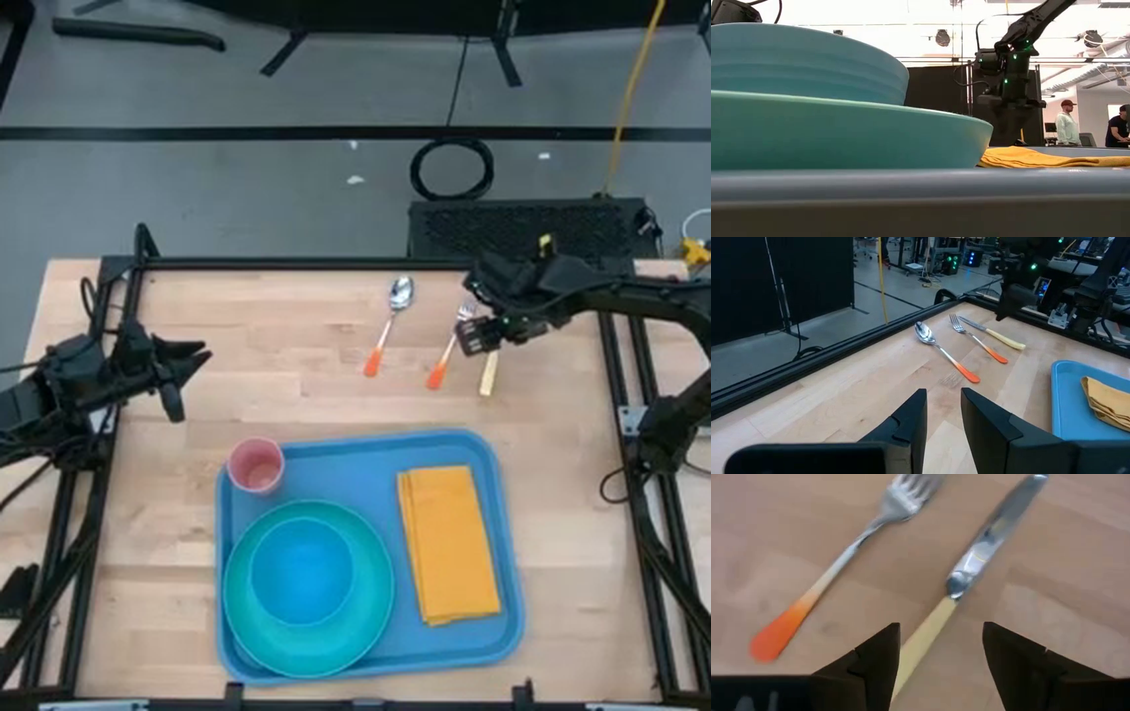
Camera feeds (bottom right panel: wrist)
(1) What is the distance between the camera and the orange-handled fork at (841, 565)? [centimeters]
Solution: 15.3
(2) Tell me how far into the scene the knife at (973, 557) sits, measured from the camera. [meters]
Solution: 0.153
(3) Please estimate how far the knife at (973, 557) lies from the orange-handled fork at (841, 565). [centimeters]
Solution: 9.3
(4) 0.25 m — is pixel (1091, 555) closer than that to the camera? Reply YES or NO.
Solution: YES.
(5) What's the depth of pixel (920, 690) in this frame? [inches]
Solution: 6.6
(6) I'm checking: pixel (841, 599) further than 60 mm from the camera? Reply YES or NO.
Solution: YES.
